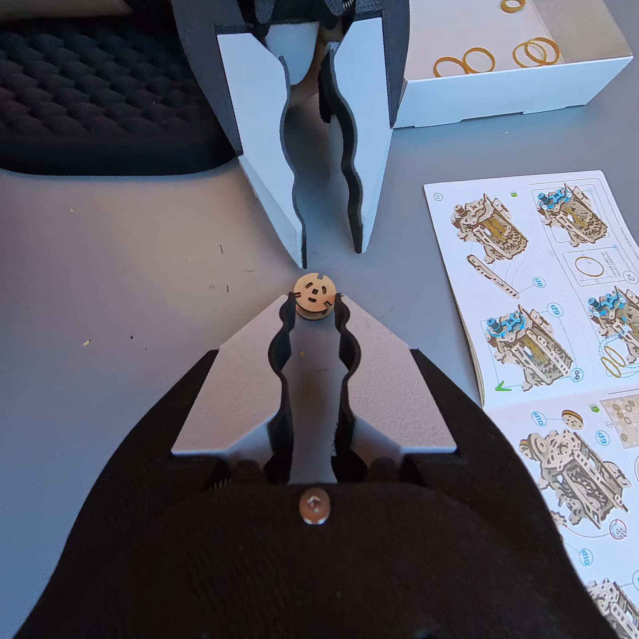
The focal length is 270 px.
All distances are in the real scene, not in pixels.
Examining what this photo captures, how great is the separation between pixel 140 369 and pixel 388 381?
142 millimetres

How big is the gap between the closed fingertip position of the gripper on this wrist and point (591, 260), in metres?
0.193

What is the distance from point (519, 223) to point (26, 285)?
320 millimetres

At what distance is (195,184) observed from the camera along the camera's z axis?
0.596ft

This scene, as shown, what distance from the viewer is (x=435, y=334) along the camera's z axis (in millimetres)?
168

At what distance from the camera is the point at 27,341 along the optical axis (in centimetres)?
15.2

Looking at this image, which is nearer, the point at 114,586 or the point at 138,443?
the point at 114,586

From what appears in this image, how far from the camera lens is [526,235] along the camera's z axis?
0.615ft

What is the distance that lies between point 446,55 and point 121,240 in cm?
29.0

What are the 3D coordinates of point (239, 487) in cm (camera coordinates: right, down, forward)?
(-1.6, 3.3, 5.3)

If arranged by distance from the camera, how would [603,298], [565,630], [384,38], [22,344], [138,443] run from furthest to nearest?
[603,298], [22,344], [384,38], [138,443], [565,630]

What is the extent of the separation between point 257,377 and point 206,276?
0.355 feet

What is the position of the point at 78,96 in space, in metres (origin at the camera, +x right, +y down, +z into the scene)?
(-0.152, -0.141, 0.169)

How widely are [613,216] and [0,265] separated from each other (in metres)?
0.408

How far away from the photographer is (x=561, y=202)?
195mm

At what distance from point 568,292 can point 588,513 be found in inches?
5.05

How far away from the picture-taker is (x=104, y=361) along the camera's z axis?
15.2 centimetres

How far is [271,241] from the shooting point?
0.176m

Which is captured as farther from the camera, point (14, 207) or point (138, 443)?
point (14, 207)

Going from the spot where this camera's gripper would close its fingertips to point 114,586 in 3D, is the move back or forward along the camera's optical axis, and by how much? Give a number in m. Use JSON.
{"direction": "back", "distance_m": 0.112}

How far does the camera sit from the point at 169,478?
58mm

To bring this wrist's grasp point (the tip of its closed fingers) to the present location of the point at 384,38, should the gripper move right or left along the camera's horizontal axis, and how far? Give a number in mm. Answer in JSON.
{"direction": "right", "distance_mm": 31}

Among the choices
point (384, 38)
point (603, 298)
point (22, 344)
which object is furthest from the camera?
point (603, 298)

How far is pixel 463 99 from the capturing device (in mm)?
188

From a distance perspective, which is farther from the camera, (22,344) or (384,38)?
(22,344)

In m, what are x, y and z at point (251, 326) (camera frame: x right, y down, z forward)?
(-0.027, 0.003, 0.107)

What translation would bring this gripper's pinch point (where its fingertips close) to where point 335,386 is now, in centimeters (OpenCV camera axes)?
(1.1, 5.2, 0.4)
